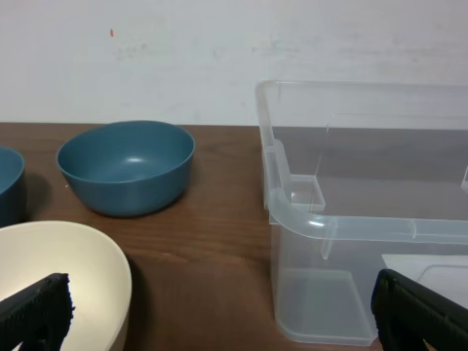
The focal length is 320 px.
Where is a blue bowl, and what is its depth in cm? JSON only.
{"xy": [123, 161], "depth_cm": 46.8}
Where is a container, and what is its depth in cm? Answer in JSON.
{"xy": [394, 160], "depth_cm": 42.1}
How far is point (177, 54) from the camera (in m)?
0.55
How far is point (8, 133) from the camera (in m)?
0.58
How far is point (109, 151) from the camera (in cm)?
45.9
